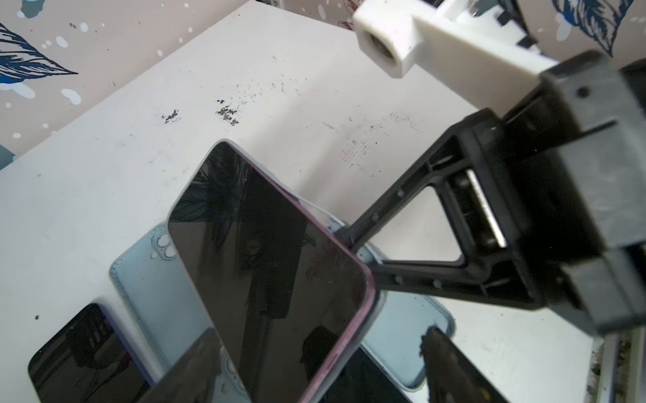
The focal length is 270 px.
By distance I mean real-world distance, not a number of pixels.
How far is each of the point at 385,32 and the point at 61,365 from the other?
14.55 inches

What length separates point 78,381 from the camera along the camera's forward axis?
0.832ft

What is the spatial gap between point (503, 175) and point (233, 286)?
0.127 metres

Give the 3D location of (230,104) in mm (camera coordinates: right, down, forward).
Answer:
(-149, -147, 433)

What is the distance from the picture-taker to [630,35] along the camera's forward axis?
1.151 ft

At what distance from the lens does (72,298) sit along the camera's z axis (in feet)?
0.975

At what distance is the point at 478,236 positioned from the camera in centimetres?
10.4

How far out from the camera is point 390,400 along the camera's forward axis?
0.235 metres

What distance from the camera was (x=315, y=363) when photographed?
0.389ft

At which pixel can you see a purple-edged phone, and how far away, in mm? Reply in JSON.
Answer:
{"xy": [264, 274], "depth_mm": 136}

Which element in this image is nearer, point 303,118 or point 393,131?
point 393,131

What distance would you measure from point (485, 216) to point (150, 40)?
2.024ft

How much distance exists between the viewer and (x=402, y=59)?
12.0 centimetres

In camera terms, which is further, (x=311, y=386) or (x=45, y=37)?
(x=45, y=37)

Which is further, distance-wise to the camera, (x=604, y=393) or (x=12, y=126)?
(x=12, y=126)

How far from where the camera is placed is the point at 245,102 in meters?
0.434

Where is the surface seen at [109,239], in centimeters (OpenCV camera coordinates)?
(-25.4, 4.2, 32.9)

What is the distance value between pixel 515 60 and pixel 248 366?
0.157 m
